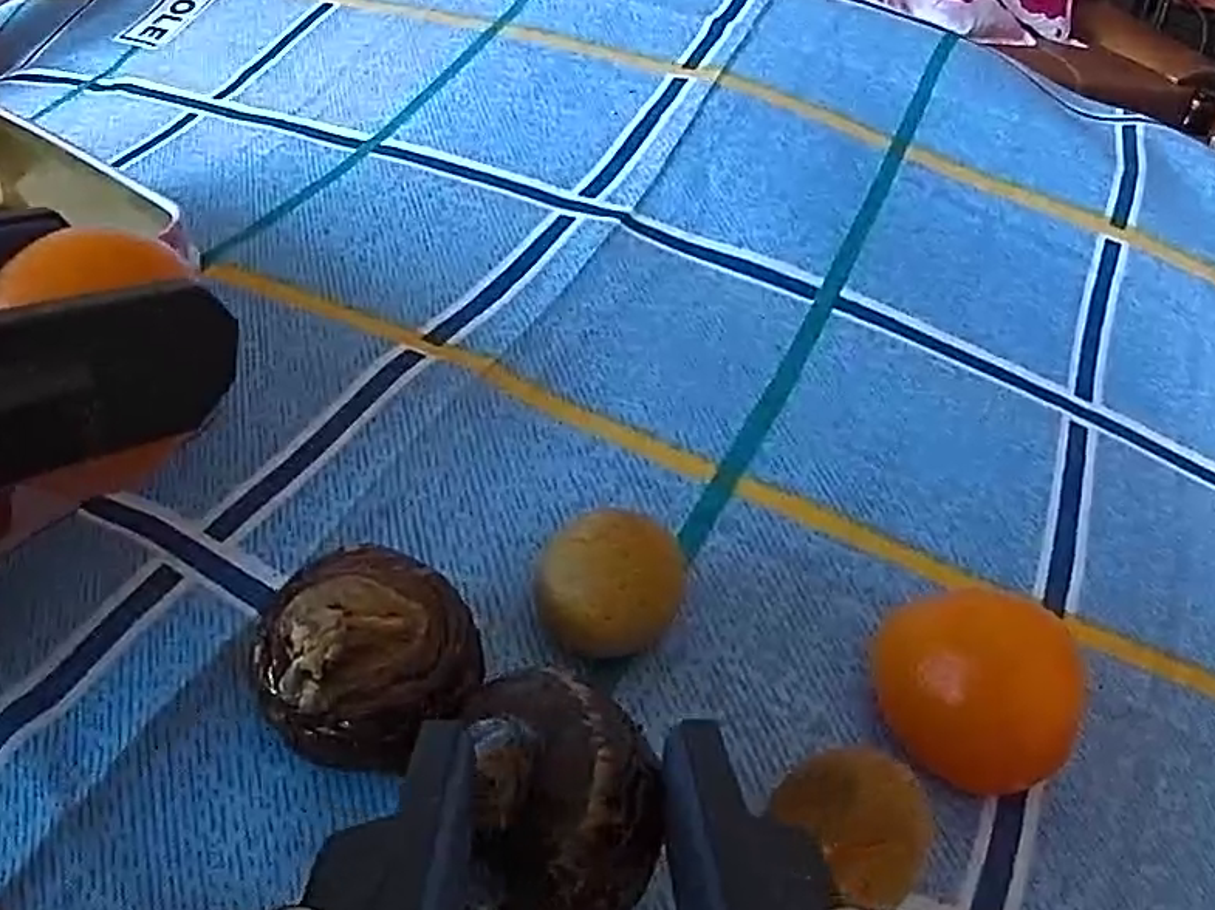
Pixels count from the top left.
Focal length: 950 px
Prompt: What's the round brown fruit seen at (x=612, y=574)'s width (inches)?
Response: 1.0 in

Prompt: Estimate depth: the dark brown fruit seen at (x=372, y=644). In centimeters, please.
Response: 13.9 cm

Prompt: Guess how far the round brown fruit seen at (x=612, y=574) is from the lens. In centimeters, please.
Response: 15.9 cm

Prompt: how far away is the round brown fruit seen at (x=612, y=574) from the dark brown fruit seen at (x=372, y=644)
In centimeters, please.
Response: 4.3 cm

